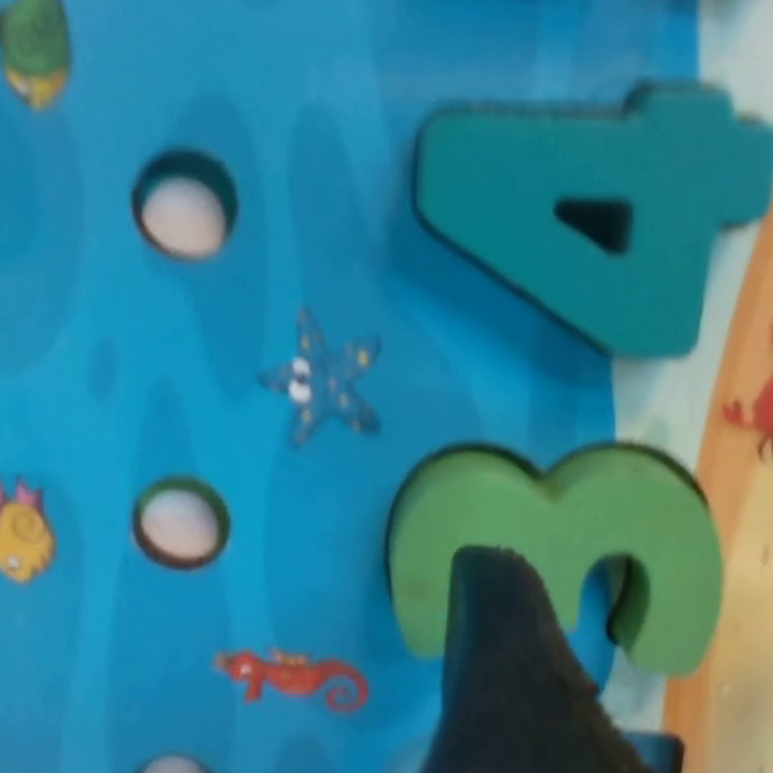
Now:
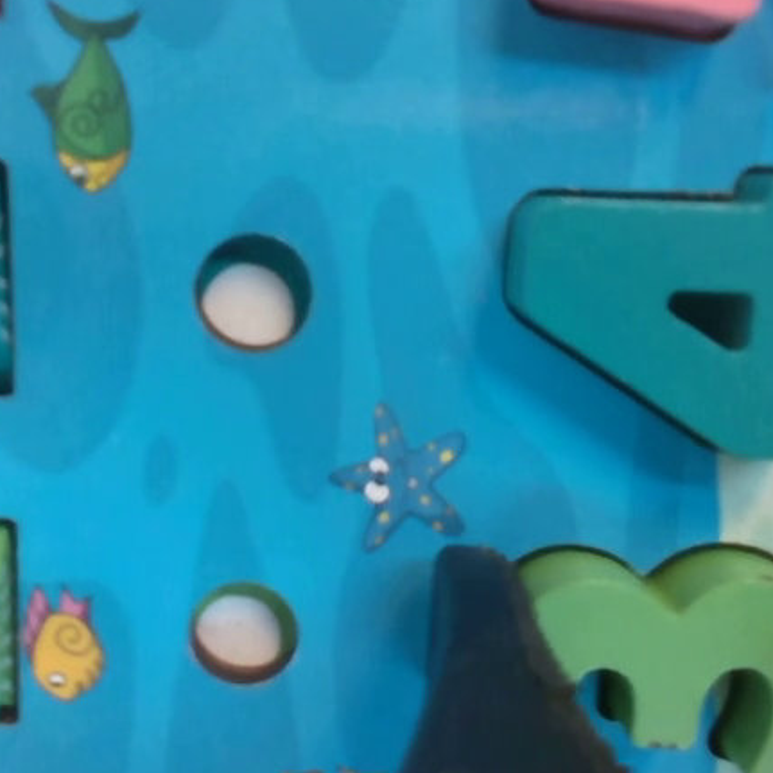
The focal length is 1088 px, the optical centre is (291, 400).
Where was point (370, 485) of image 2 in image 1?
[293, 385]
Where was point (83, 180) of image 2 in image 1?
[29, 97]
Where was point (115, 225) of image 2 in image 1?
[58, 140]
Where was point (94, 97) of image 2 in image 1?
[36, 19]
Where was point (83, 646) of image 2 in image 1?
[36, 533]
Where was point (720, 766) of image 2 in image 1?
[616, 652]
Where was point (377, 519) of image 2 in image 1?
[301, 417]
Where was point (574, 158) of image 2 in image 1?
[477, 78]
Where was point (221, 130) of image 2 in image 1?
[153, 51]
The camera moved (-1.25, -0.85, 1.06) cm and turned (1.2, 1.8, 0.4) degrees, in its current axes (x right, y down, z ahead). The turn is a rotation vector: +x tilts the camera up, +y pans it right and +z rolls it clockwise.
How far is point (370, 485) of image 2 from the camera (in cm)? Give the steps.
Same point in image 1: (293, 385)
Lens distortion: small
Corrected for the turn = (293, 385) rotated by (-1.2, -1.8, -0.4) degrees = (259, 408)
Shift in x = 259 - 370 = -111 px
Pixels from centre = 259 - 291 = -32 px
Depth = (focal length * move right - pixels from centre * move ahead) / shift = (1088 * (-1.25) - (-32) * 1.06) / (-111) = (-1360 - (-33.92)) / (-111) = -1326.08 / (-111) = 11.9 cm
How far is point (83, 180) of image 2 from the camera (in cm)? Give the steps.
Same point in image 1: (29, 97)
Lens distortion: small
Corrected for the turn = (29, 97) rotated by (-1.2, -1.8, -0.4) degrees = (-8, 121)
Shift in x = -8 - 83 = -91 px
Pixels from centre = -8 - 291 = -299 px
Depth = (focal length * move right - pixels from centre * move ahead) / shift = (1088 * (-1.25) - (-299) * 1.06) / (-91) = (-1360 - (-316.94)) / (-91) = -1043.06 / (-91) = 11.5 cm
